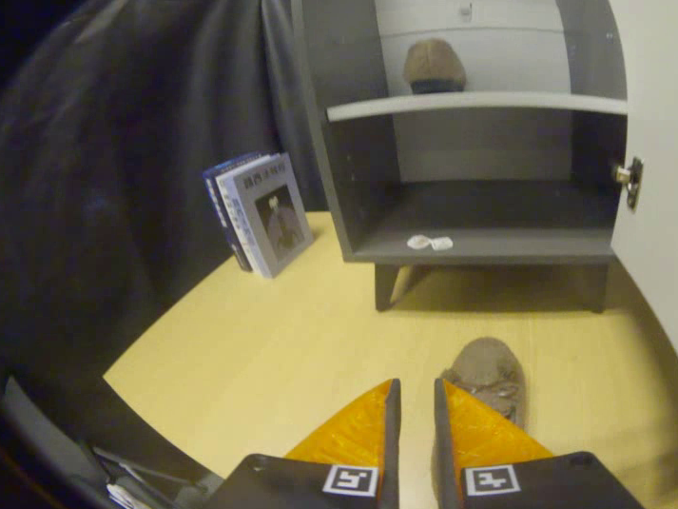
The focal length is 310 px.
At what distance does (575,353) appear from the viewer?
293 mm

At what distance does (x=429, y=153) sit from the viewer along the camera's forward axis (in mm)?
572

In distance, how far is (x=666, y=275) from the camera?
0.144 metres

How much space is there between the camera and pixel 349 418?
107mm

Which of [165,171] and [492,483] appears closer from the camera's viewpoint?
[492,483]

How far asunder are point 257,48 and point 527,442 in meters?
1.118

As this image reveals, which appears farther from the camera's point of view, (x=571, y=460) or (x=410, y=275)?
(x=410, y=275)

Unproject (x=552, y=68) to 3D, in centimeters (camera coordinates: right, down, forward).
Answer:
(34.1, -39.1, 35.9)

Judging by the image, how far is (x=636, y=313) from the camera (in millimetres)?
296

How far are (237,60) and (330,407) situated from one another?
1030mm

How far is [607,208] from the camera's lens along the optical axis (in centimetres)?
34.4

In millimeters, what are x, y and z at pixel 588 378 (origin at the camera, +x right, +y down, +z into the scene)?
(285, 175, 255)

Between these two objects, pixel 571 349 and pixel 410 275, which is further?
pixel 410 275

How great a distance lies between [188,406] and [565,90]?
86.9cm

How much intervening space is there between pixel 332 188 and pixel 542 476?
35.0 cm

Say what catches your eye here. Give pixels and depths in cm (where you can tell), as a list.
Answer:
- black cloth wall (120, 163)
- light shelf (478, 101): 24.6 cm
- small white scrap (435, 243): 37.9 cm
- brown shoe (490, 376): 24.8 cm
- small metal catch (630, 182): 19.7 cm
- wooden floor (263, 353): 45.9 cm

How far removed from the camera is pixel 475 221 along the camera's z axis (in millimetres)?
407

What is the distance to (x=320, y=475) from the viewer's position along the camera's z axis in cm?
6.6
